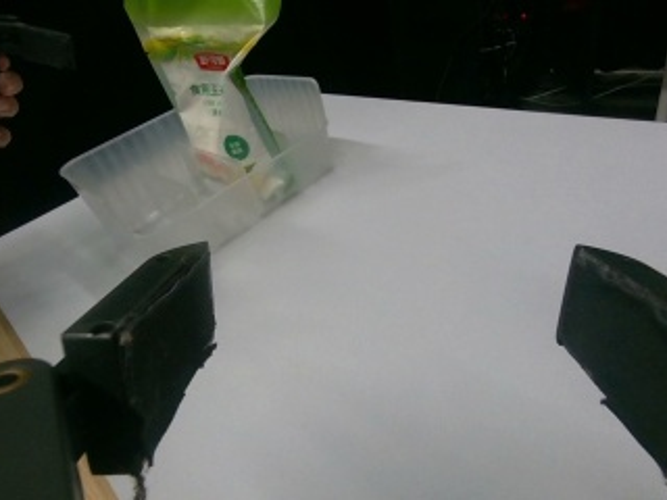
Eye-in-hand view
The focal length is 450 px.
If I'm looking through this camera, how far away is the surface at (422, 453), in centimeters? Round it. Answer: 23 cm.
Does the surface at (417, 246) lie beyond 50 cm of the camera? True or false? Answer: False.
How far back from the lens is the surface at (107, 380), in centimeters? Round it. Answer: 6 cm.
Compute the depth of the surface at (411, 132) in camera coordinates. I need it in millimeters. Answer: 518 mm.
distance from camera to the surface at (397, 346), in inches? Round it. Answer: 11 in.
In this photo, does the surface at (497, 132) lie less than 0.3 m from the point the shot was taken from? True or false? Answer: False.
